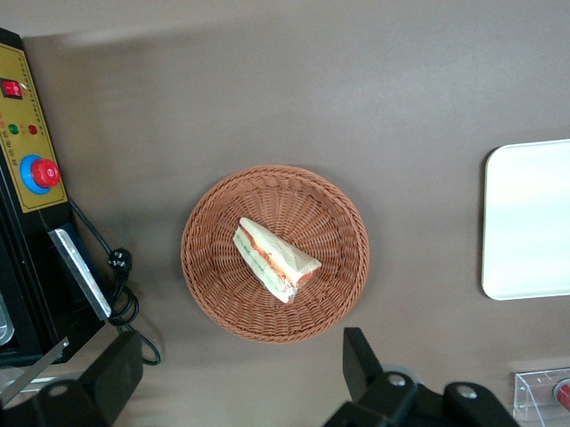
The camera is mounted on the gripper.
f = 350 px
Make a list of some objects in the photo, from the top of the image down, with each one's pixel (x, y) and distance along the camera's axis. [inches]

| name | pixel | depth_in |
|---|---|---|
| red cylindrical object | [44, 172] | 20.1 |
| brown wicker basket | [307, 211] | 22.3 |
| white tray | [526, 240] | 22.6 |
| wrapped sandwich | [282, 268] | 19.5 |
| black yellow control box | [42, 304] | 18.5 |
| clear plastic box | [535, 404] | 25.3 |

